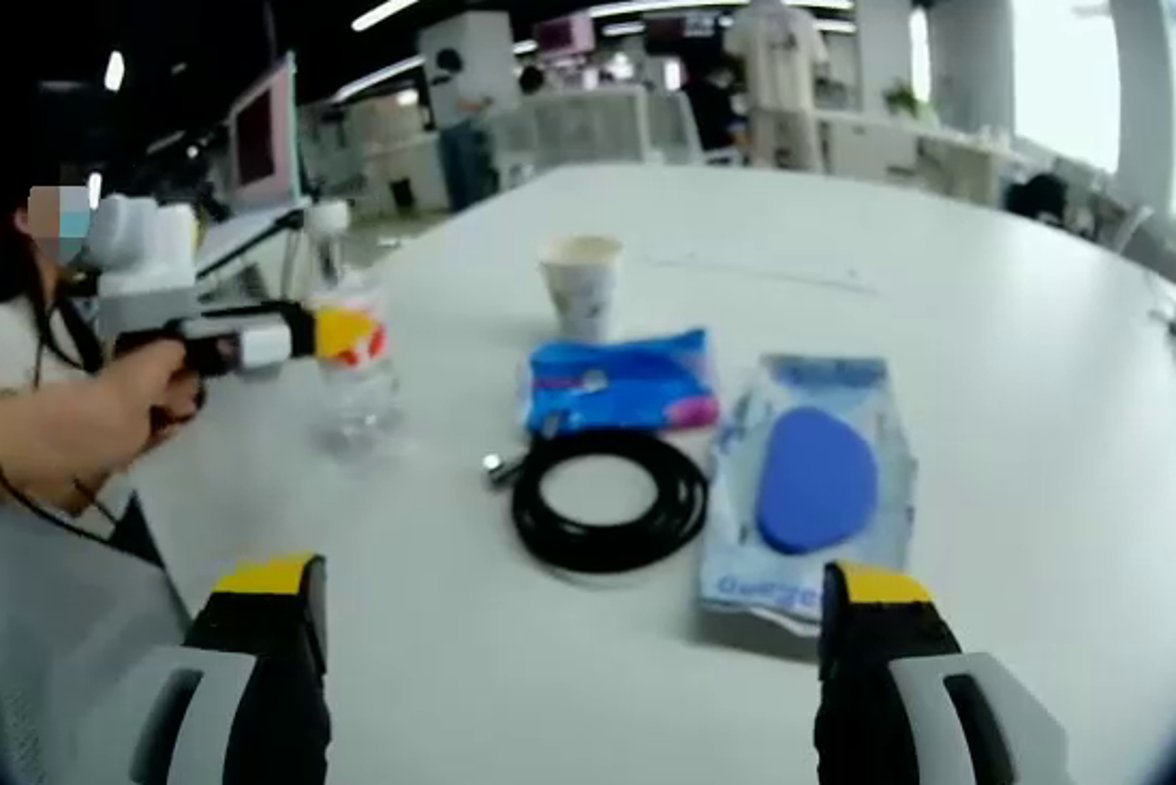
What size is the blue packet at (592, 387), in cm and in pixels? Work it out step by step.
Real size: about 12.7 cm
Opposite edges: (529, 393), (707, 377)
Size in the image = sqrt((707 - 529)^2 + (393 - 377)^2) = 179 px
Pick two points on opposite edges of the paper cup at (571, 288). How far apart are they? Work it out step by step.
Real size: about 5.5 cm
Opposite edges: (548, 288), (614, 288)
Size in the image = 614 - 548 = 66 px
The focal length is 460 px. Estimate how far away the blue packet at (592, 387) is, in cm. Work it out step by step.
Depth = focal length * real size / size in the image = 460 * 12.7 / 179 = 32.6 cm
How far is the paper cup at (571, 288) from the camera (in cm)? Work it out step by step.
Depth = focal length * real size / size in the image = 460 * 5.5 / 66 = 38.3 cm
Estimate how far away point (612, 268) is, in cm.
35.3
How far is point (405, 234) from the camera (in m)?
3.86
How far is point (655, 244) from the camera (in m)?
0.58
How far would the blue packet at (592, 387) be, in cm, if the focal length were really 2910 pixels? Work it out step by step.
Depth = focal length * real size / size in the image = 2910 * 12.7 / 179 = 206.5 cm
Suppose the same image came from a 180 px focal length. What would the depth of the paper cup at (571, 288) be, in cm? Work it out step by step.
Depth = focal length * real size / size in the image = 180 * 5.5 / 66 = 15.0 cm
